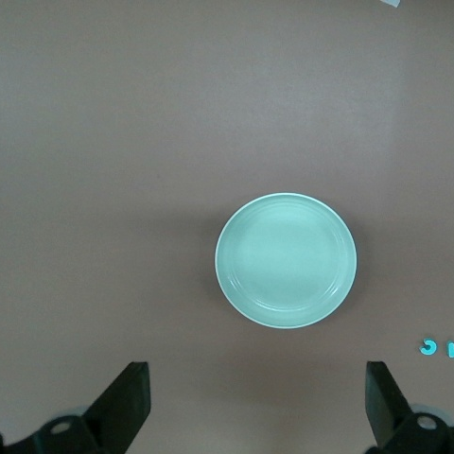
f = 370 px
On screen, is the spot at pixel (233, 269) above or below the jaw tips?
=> In the image, the spot at pixel (233, 269) is above the jaw tips.
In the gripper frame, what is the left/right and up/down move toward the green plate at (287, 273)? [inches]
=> You'd move 0.7 in to the right and 1.3 in down.
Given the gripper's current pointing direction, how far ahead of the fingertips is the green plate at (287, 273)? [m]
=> Roughly 0.372 m ahead of the tips.
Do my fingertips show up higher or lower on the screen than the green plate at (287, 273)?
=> The fingertips are lower in the image.
